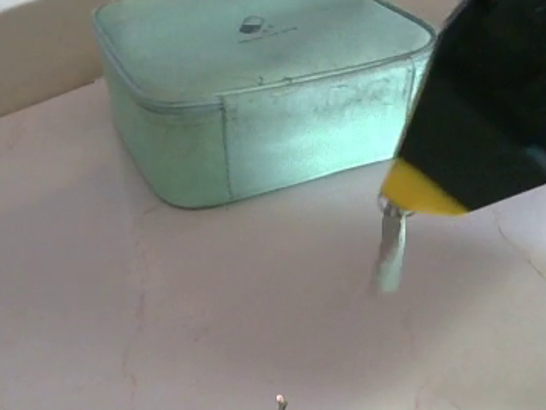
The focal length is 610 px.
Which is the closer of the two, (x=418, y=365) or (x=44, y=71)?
(x=418, y=365)

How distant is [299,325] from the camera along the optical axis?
362 millimetres

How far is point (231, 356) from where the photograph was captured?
13.54 inches

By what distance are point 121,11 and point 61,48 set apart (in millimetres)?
143

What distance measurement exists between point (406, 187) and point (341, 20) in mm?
322

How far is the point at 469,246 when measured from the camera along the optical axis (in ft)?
1.377

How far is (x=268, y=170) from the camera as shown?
1.512 feet

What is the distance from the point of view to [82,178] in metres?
0.500

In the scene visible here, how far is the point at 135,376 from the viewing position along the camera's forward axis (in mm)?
334

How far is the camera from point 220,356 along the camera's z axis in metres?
0.344

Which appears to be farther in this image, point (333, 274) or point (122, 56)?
point (122, 56)

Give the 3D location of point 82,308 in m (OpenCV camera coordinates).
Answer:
(-0.120, 0.065, 0.378)

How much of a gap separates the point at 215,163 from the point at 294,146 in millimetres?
62

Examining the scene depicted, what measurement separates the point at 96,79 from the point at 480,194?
1.723 ft

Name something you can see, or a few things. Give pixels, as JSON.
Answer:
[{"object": "silver key", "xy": [392, 245]}]

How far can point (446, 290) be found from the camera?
38.5 cm

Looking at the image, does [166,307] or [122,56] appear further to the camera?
[122,56]

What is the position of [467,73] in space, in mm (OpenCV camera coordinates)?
(64, -43, 205)
